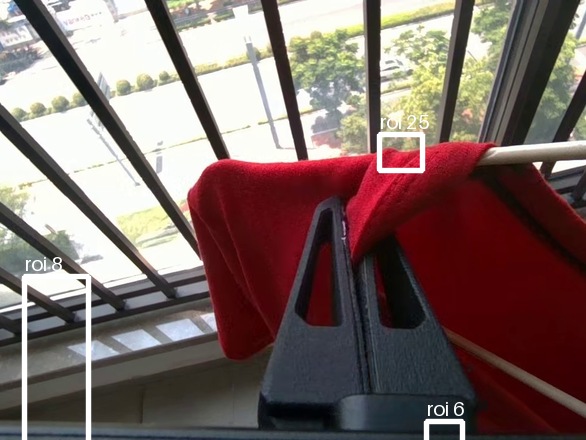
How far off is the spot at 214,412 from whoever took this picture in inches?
47.5 inches.
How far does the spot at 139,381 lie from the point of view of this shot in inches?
Around 52.1 inches.
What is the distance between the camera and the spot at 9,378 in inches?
About 44.6 inches.
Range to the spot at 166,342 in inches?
Depth: 42.2 inches.
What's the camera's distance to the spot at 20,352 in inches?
Approximately 46.1 inches.
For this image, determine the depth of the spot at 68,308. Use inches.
Close to 44.6 inches.
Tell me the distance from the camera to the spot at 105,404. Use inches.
The depth is 51.6 inches.
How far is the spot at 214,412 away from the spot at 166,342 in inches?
12.2 inches or so.
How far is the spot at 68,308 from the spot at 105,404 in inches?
It's about 15.6 inches.
